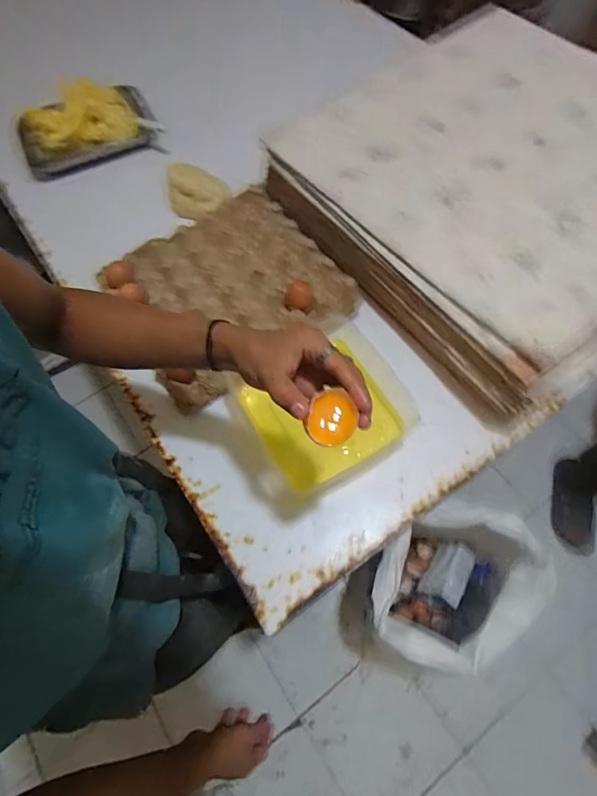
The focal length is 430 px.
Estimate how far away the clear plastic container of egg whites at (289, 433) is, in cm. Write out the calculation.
Edges: (260, 443), (387, 363)
Physical size ≈ 21.4 cm
Size in the image = sqrt((387 - 260)^2 + (443 - 363)^2) = 150 px
Depth = focal length * physical size / size in the image = 430 * 21.4 / 150 = 61.3 cm
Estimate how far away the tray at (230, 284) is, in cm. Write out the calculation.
Edges: (156, 379), (337, 267)
Physical size ≈ 34.1 cm
Size in the image = sqrt((337 - 156)^2 + (379 - 267)^2) = 213 px
Depth = focal length * physical size / size in the image = 430 * 34.1 / 213 = 68.8 cm
